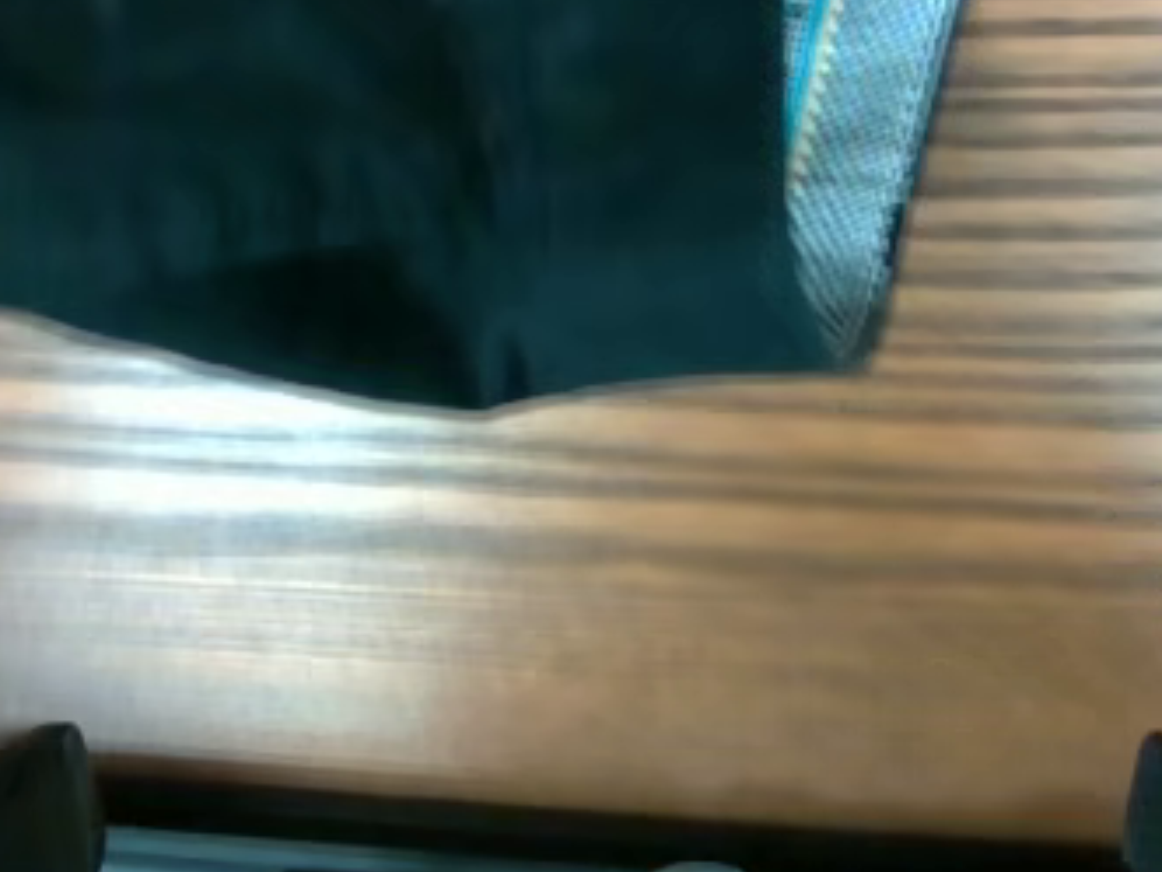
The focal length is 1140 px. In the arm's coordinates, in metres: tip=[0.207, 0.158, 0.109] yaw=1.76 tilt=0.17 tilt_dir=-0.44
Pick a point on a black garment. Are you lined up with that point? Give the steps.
Black garment: pixel (232, 50)
Going straight down, the gripper lands at: (708, 213)
Error right in the picture ≈ -0.080 m
Error up in the picture ≈ 0.023 m
Picture right, in the arm's axes = (cos(yaw), sin(yaw)) = (cos(1.76), sin(1.76)) = (-0.188, 0.982)
Picture up, in the arm's axes = (-sin(yaw), cos(yaw)) = (-0.982, -0.188)
Move = error right × picture right + error up × picture up = -0.080 × (-0.188, 0.982) + 0.023 × (-0.982, -0.188) = (-0.008, -0.083) m
Goal = tip + move = (0.207, 0.158) + (-0.008, -0.083) = (0.199, 0.075) m
Length of the move = √((-0.008)² + (-0.083)²) = 0.083 m
Lined up (within 0.02 m)? 0.083 ≥ 0.02, so no
